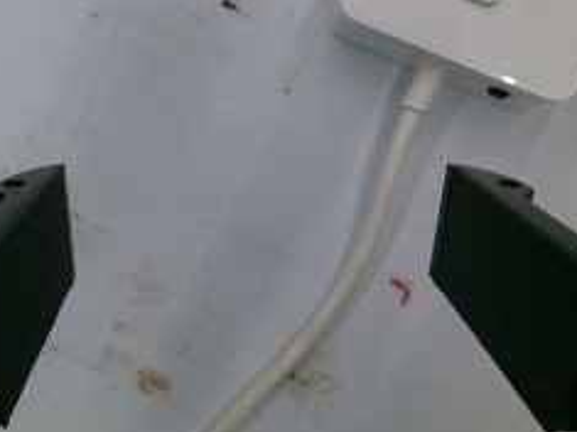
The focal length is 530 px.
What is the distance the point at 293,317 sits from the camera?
225 millimetres

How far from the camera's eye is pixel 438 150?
0.219 metres

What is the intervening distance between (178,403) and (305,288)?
0.075 m

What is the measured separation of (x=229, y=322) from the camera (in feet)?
0.737

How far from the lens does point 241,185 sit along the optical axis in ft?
0.720

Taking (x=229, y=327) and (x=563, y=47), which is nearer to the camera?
(x=563, y=47)

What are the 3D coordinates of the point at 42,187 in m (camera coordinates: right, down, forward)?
(-0.045, -0.005, 0.092)

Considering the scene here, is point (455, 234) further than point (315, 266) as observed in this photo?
No

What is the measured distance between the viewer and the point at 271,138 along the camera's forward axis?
218mm

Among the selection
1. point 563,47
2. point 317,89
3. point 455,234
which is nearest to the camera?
point 455,234

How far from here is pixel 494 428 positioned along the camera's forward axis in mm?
230

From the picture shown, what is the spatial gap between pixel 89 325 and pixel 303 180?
11.1 cm

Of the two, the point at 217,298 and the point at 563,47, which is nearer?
the point at 563,47

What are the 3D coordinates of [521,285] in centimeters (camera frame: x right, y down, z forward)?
(3.7, 1.1, 9.3)

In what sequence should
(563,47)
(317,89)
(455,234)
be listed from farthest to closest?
(317,89) → (563,47) → (455,234)

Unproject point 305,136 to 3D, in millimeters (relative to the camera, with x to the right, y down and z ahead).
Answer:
(6, -32, 218)

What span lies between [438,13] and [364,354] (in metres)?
0.133

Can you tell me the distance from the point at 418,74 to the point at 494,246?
116 mm

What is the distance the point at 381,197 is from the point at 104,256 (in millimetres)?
117

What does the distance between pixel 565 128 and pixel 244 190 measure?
0.409 ft

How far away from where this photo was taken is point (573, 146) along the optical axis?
219 mm

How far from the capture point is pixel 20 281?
0.265 ft

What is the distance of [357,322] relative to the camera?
22.5cm
